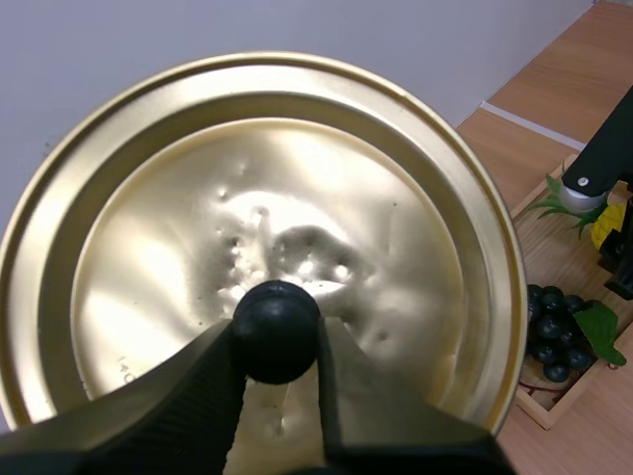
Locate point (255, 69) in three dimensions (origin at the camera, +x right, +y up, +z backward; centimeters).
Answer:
(-2.4, 6.7, -16.2)

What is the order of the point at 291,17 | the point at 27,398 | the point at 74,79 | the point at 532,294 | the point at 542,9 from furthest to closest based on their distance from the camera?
the point at 542,9
the point at 532,294
the point at 291,17
the point at 74,79
the point at 27,398

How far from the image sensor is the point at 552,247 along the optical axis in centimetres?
42.7

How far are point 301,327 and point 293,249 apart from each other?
49mm

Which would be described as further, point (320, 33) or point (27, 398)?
point (320, 33)

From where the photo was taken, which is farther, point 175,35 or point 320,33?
point 320,33

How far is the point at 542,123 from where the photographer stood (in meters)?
0.527

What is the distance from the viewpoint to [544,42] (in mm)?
588

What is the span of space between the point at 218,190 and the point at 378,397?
0.117 meters

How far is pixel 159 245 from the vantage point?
0.531 ft

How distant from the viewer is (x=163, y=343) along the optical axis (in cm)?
15.6

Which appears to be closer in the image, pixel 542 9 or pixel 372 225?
pixel 372 225

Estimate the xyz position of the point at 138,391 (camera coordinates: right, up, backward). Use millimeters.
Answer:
(-34, -30, -78)

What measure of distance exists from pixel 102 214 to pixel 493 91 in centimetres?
57.4

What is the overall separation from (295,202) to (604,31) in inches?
25.95

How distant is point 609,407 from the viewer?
13.56 inches

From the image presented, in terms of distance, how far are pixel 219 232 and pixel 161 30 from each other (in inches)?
7.14

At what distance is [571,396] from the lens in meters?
0.338

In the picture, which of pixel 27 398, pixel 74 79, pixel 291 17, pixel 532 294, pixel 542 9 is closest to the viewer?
pixel 27 398

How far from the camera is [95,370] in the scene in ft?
0.511

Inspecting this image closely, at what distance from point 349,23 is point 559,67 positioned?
386 mm

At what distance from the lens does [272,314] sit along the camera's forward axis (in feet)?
0.393

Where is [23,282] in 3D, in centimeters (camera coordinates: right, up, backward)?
(-10.8, -1.7, -15.1)
